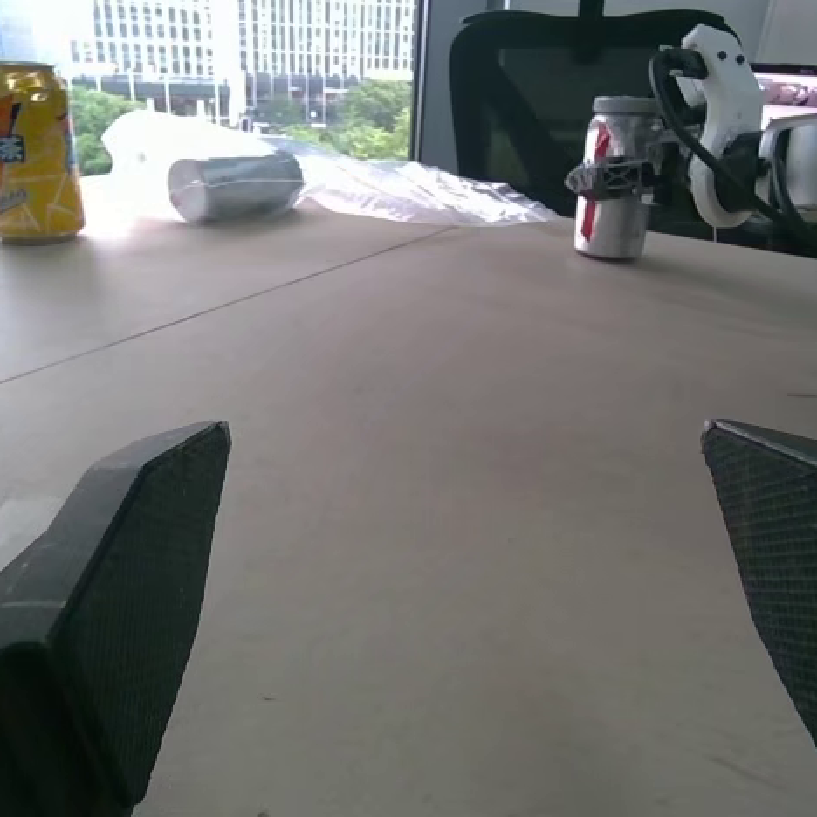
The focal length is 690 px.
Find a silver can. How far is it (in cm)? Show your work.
Position in the image: (611, 215)
Edge pixels: (574, 173), (641, 180)
Apparent size = sqrt((641 - 574)^2 + (180 - 173)^2) = 67 px
Real size ≈ 5.1 cm
Distance from the camera = focal length * real size / apparent size = 690 * 5.1 / 67 = 52.5 cm
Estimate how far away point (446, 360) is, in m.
0.317
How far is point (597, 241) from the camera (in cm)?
52.5
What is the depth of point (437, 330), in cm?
35.5
